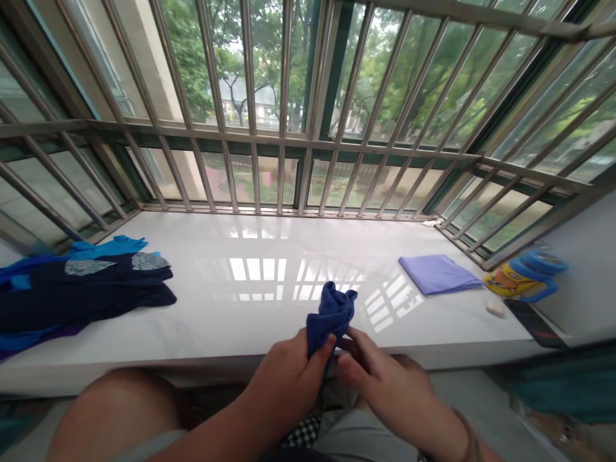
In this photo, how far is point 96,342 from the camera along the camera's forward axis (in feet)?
1.423

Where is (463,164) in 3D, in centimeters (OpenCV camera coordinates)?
(69.8, -39.4, 86.1)

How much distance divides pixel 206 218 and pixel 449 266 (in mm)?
1051

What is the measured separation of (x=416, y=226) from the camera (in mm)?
1044

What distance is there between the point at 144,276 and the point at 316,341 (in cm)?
55.7

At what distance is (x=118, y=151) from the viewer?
737 mm

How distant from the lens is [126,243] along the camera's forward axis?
0.683m

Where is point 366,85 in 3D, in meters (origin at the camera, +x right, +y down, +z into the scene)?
(0.197, -0.648, 0.635)

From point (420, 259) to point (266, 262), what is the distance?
0.951 metres

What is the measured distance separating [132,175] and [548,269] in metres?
1.501

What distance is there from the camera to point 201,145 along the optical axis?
2.456 feet

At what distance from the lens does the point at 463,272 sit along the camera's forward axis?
0.716m

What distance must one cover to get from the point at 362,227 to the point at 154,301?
3.051 ft

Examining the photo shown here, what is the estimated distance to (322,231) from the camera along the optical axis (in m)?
1.108

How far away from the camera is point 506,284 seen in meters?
0.634

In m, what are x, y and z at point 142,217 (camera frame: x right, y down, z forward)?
(-0.785, -0.086, 0.959)

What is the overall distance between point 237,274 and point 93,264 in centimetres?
95.4

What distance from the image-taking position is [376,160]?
799 mm
